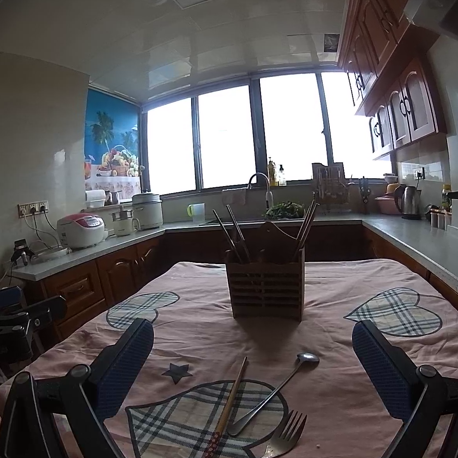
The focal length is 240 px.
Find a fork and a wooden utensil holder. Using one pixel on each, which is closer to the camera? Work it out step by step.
Fork: pixel (288, 432), depth: about 19.9 cm
Wooden utensil holder: pixel (262, 289), depth: about 44.6 cm
Comparison: 19.9 < 44.6
Closer to the camera: fork
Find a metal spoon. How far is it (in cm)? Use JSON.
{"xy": [305, 356], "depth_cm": 31.9}
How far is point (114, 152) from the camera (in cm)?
195.4
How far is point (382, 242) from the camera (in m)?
1.00
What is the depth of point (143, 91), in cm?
199.3
